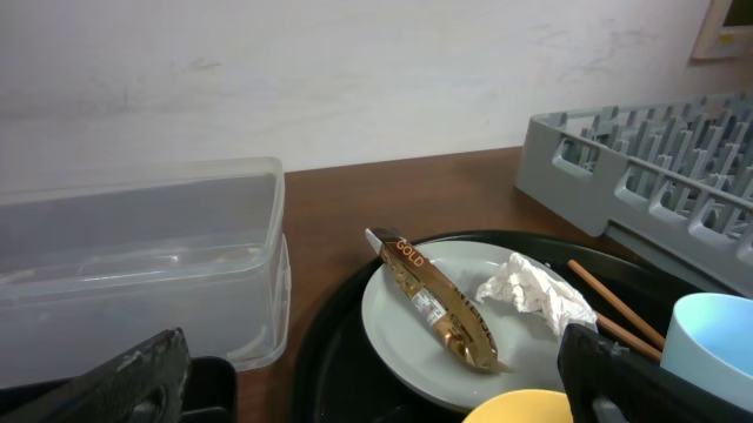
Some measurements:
<question>What horizontal-and-vertical displacement aligns the gripper with the white plate at (425, 366)? Use centimeters.</question>
<answer>3.7 cm right, 16.2 cm down</answer>
<question>I need to know which of the yellow bowl at (526, 405) and the white tissue at (521, 286) is closer to the gripper fingertips.</question>
<answer>the yellow bowl</answer>
<question>Robot, how far forward along the tool axis is the white plate at (425, 366) from your fingertips? Use centimeters.</question>
<answer>14.0 cm</answer>
